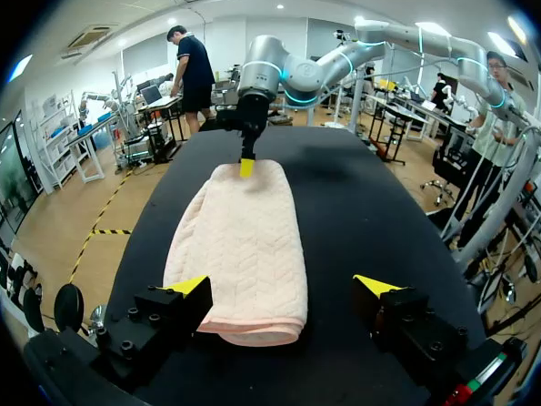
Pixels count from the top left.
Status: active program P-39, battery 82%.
> Out of the towel seen at (245, 244) and pixel (427, 227), which is closer in?
The towel seen at (245, 244).
> Estimate, in the real 3D scene, the distance from the towel seen at (245, 244) to pixel (235, 285).
72 mm.
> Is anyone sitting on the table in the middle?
No, nobody is.
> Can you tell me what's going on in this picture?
A robot arm reaches down to a folded pale pink cloth on a black table in a lab-like room, with people standing in the background.
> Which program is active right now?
P-39
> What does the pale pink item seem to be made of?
It seems to be made of soft, textured fabric.
